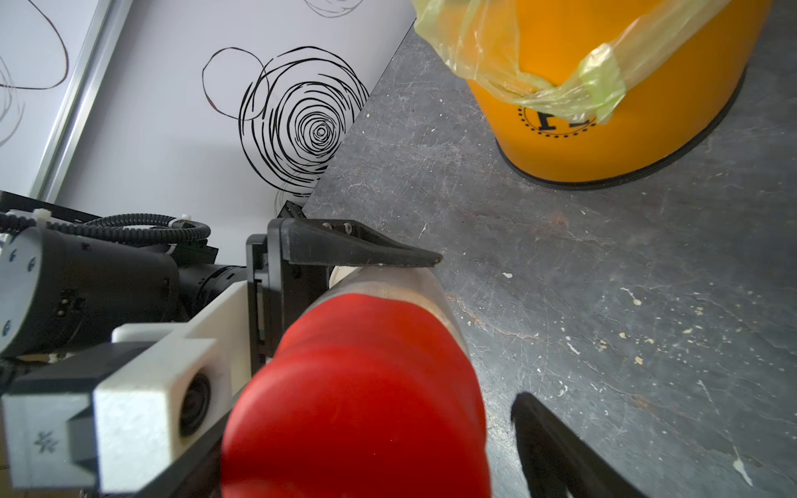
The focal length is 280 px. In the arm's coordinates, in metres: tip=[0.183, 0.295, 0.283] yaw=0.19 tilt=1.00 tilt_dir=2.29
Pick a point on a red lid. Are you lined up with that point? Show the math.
Red lid: pixel (358, 417)
Spot straight below the gripper: (392, 406)
Error right in the image: about 0.018 m, ignoring height (the point only appears left of the landing spot because of the viewpoint)
Error up in the image: about 0.003 m
Image right, in the arm's axes = (cos(yaw), sin(yaw)) = (cos(0.19), sin(0.19)) = (0.982, 0.189)
Image up, in the arm's axes = (-sin(yaw), cos(yaw)) = (-0.189, 0.982)
Move = error right * image right + error up * image up = 0.018 * (0.982, 0.189) + 0.003 * (-0.189, 0.982) = (0.017, 0.006) m
Target = tip + move = (0.183, 0.295) + (0.017, 0.006) = (0.200, 0.301) m
Length of the move = sqrt(0.017^2 + 0.006^2) = 0.018 m
Lined up (within 0.02 m)? 0.018 < 0.02, so yes
